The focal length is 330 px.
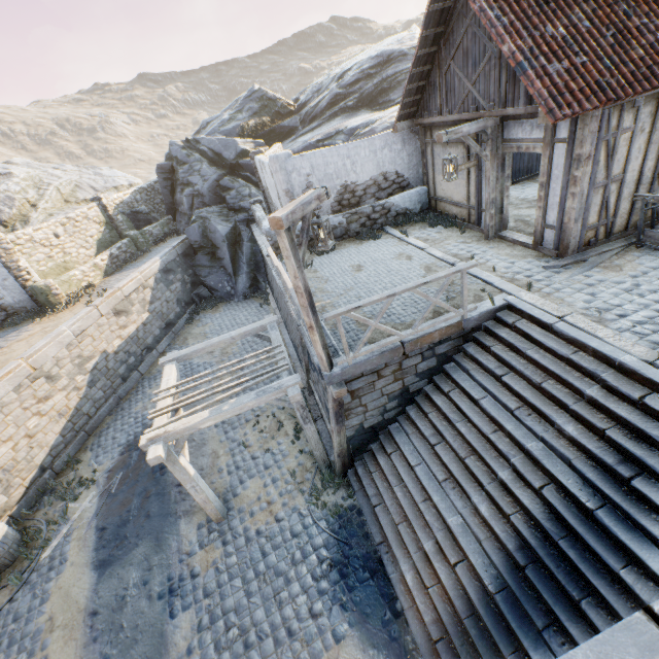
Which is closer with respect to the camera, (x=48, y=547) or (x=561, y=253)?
(x=561, y=253)

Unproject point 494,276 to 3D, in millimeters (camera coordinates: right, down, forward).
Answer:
(3770, -1210, 7516)

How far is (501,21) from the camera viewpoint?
6.10 m

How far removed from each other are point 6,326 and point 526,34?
18.9 m

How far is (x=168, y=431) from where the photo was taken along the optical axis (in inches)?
247

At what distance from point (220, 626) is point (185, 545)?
2009 millimetres

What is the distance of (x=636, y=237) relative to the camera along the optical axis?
708 centimetres

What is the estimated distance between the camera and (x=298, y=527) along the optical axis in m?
7.31

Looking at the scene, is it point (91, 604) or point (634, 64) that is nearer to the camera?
point (634, 64)

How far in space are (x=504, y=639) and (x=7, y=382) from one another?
42.7 feet

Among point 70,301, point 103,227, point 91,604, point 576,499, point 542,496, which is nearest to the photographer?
point 576,499

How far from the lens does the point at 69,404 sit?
11188 millimetres

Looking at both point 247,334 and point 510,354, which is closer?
point 510,354

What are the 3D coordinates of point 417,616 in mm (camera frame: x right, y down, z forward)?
(1464, 4770, 5480)

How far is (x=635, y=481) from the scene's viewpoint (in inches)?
166

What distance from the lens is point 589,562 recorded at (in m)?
4.23

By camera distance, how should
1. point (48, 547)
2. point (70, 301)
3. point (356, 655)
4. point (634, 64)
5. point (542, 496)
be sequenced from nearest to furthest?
point (542, 496) → point (356, 655) → point (634, 64) → point (48, 547) → point (70, 301)

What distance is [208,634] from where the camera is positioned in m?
6.11

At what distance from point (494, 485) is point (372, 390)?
8.79 ft

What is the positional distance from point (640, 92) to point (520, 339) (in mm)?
4794

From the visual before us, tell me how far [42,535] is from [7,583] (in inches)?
42.1

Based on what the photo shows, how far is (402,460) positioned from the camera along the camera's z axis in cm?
701

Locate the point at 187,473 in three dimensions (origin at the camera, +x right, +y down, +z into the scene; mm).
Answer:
(-2939, 2982, 6840)
